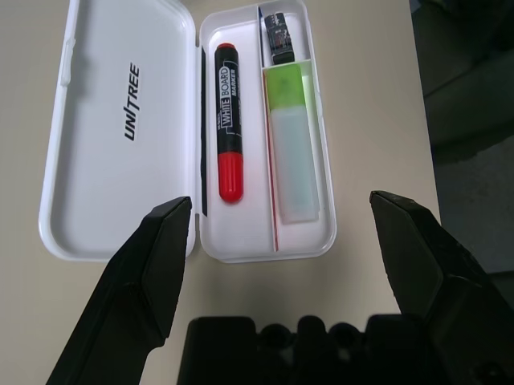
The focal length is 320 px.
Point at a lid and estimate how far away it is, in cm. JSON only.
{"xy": [124, 136], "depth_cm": 18.7}
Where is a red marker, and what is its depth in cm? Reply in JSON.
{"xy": [226, 56], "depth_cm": 23.8}
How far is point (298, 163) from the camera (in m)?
0.21
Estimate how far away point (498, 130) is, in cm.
34.4
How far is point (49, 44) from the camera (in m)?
0.29
